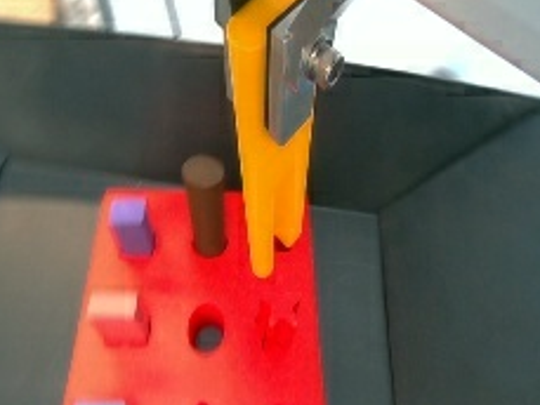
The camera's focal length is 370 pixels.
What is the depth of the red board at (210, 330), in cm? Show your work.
Physical size: about 22.6 cm
Edges: (78, 330), (317, 330)
Size in pixels = 317 - 78 = 239 px
Depth = focal length * physical size / size in pixels = 370 * 22.6 / 239 = 35.0 cm
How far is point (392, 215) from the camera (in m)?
0.454
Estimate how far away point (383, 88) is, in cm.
38.2
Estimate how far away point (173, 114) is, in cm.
42.7
